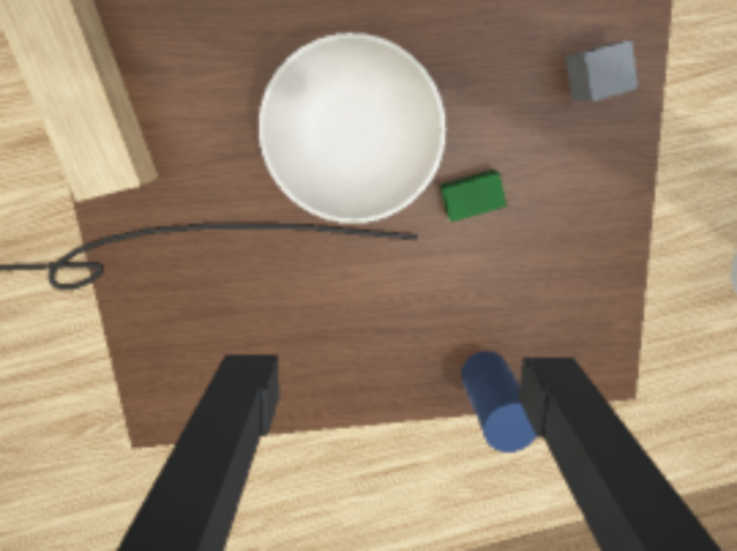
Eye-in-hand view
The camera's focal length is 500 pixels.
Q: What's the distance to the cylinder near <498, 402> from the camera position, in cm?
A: 42.2 cm.
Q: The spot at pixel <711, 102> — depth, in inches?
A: 16.4 in.
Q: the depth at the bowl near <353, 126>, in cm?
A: 40.9 cm.
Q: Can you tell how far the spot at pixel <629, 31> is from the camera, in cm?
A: 39.3 cm.
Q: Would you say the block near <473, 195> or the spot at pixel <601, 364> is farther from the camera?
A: The spot at pixel <601, 364>.
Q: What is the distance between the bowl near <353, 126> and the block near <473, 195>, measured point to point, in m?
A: 0.117 m.
